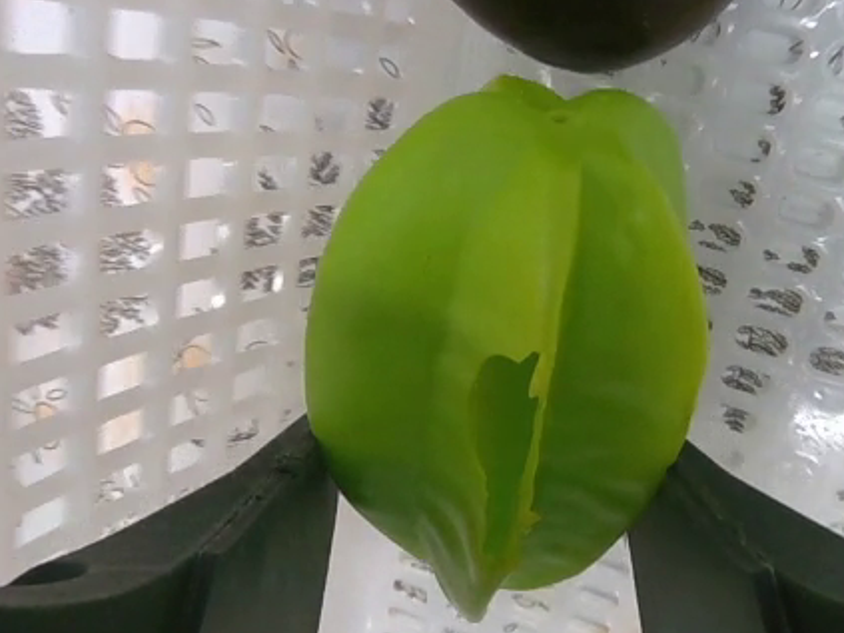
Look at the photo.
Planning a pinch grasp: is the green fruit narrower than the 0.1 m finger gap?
Yep
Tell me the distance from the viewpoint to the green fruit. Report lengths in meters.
The range from the camera to the green fruit is 0.096 m.
